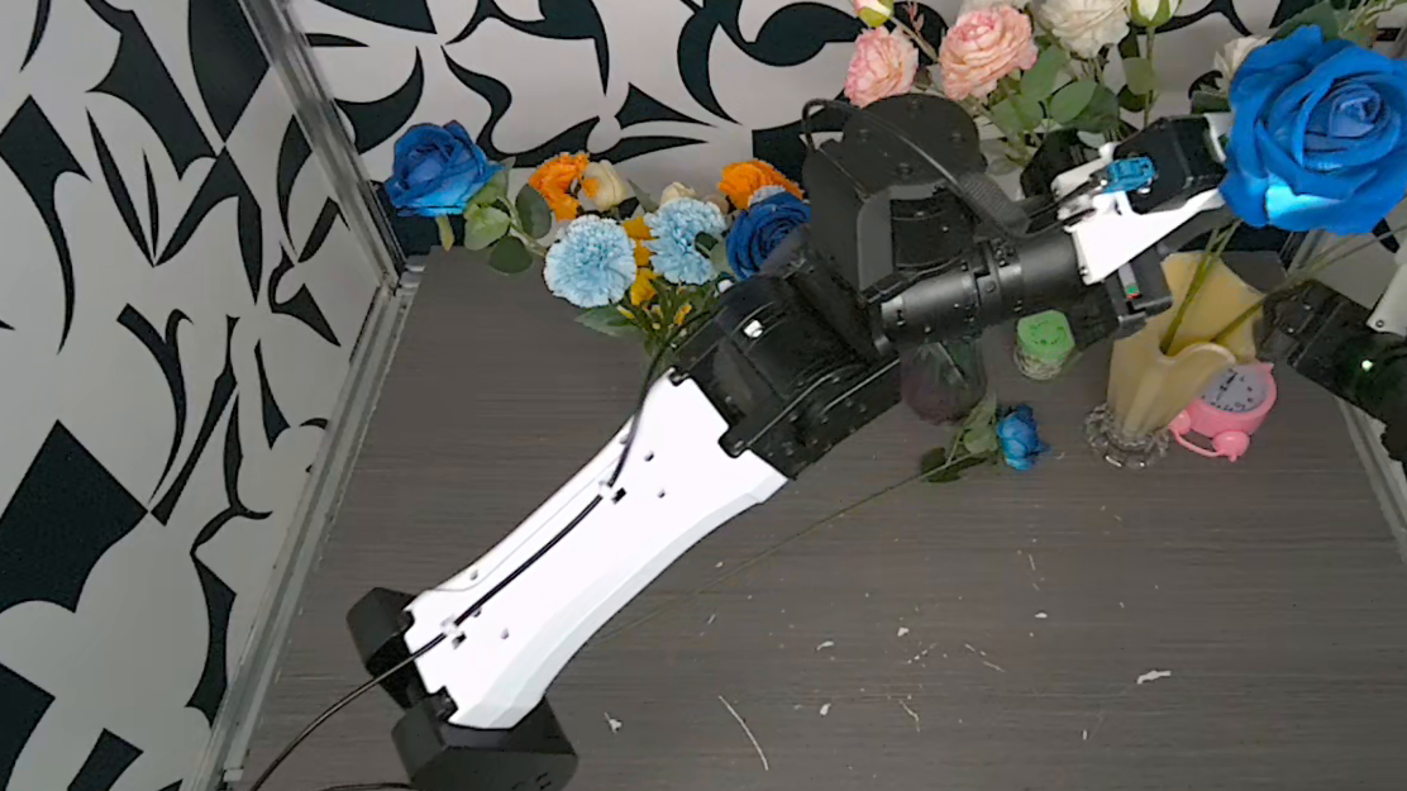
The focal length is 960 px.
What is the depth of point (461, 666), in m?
0.42
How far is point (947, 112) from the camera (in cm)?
40.1
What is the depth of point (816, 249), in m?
0.43
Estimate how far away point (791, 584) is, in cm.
95.2
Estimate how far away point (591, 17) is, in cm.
101.5
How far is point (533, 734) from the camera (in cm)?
47.7
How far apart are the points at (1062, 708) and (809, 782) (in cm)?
24.1
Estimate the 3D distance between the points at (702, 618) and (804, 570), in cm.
10.8
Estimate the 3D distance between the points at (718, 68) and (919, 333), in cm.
70.9
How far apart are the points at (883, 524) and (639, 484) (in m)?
0.60
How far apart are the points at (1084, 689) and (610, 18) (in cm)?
82.1
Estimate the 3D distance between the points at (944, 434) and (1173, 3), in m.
0.48
